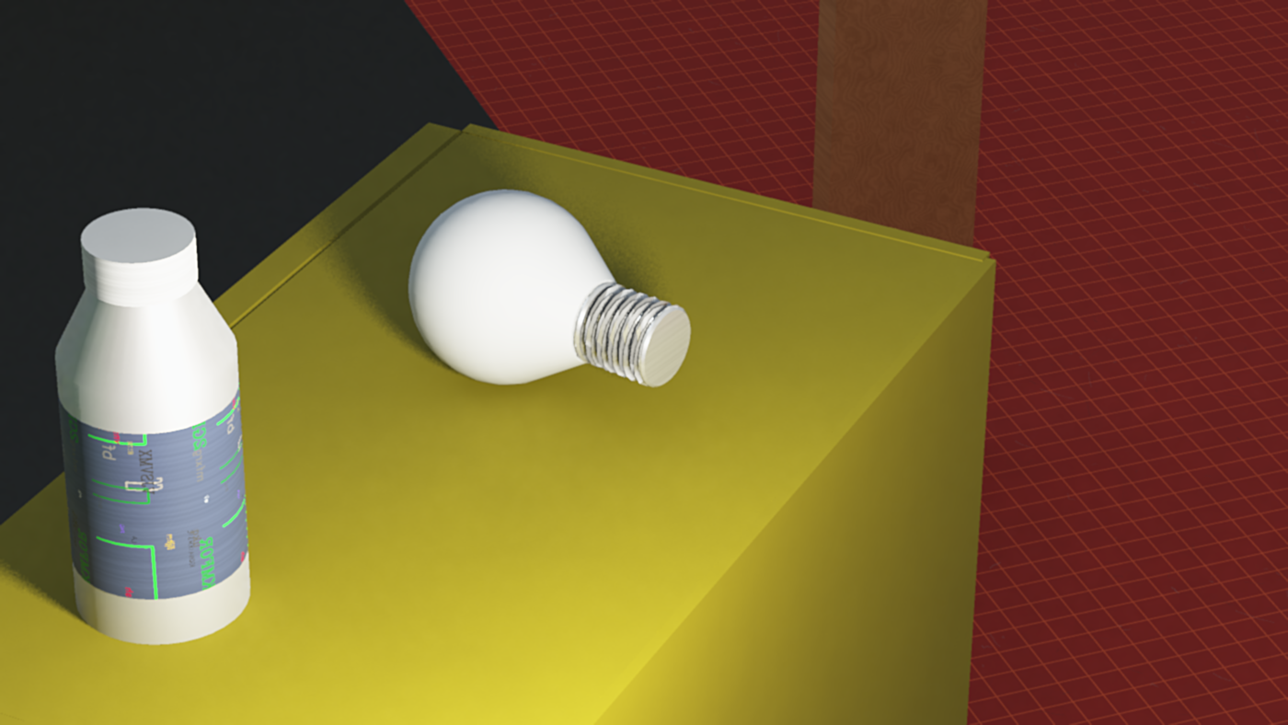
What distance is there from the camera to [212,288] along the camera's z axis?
2.18 m

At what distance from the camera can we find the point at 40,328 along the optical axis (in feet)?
7.02

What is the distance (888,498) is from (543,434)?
0.12m

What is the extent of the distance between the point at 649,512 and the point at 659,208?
7.17 inches

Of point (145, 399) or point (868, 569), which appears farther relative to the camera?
point (868, 569)

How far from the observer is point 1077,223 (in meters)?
3.71

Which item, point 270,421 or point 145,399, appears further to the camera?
point 270,421

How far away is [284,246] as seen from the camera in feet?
4.08

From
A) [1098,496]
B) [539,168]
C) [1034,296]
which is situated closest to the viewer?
[539,168]

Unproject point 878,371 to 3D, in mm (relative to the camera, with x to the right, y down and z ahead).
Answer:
(72, 3, 1179)

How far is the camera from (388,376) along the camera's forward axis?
1.17 m

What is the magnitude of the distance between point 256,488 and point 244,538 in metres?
0.06

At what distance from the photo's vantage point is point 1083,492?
10.826ft

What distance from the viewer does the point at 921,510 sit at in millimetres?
1232

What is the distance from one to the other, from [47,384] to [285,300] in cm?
90.2

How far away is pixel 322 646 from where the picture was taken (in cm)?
105.2

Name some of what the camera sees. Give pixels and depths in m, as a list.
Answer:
- bottle (152,438): 1.018 m

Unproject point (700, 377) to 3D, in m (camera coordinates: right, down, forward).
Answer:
(0.017, 0.005, 1.175)
